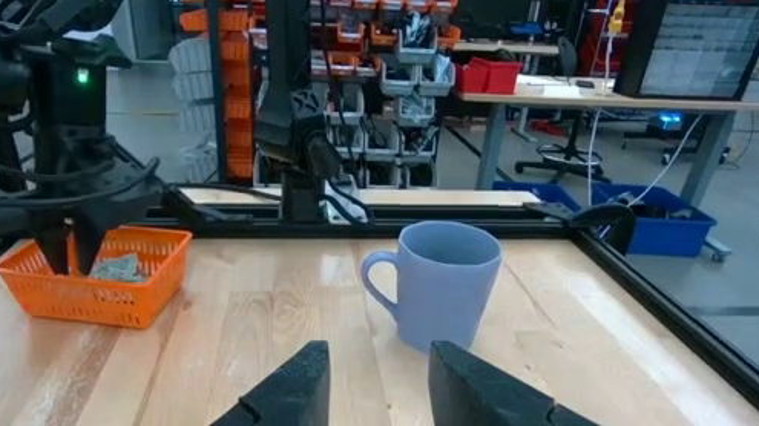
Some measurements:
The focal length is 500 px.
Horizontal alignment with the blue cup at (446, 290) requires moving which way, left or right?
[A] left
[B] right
[B]
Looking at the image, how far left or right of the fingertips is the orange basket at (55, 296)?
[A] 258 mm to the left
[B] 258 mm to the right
[A]
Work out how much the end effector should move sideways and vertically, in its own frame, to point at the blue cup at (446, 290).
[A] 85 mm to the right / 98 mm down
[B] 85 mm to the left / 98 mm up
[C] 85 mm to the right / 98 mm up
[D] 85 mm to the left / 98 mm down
[A]
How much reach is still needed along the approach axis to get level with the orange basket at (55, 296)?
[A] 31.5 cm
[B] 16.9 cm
[A]
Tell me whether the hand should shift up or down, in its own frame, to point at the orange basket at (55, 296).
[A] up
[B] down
[B]
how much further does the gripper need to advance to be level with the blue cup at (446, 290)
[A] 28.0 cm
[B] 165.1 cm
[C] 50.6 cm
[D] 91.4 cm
[A]
